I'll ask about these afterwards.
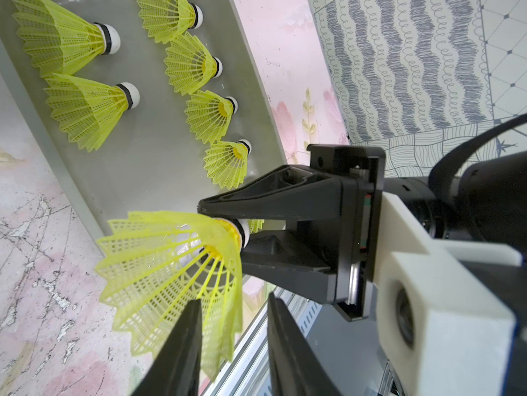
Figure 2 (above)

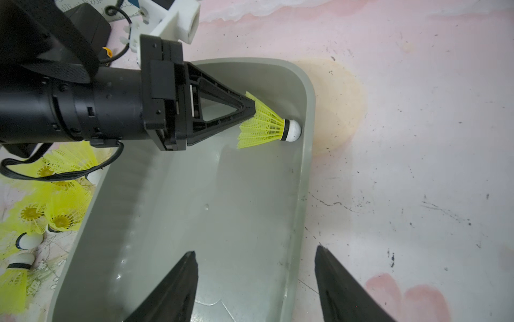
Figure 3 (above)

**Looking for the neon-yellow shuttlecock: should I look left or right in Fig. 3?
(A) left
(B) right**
A

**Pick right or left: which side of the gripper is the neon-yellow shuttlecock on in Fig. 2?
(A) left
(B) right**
A

